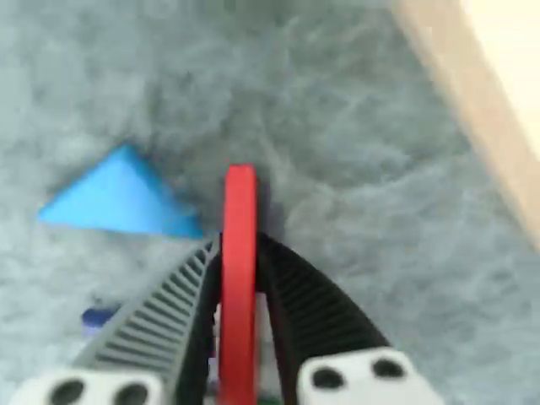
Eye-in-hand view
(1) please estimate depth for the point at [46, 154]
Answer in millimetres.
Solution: 114 mm
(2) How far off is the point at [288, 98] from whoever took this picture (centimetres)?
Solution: 10.4 cm
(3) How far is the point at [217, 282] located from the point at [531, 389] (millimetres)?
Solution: 133 mm
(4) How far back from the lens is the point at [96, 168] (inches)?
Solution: 4.3 in
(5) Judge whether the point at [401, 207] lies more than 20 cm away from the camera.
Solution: No
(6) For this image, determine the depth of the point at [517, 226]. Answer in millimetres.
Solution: 118 mm
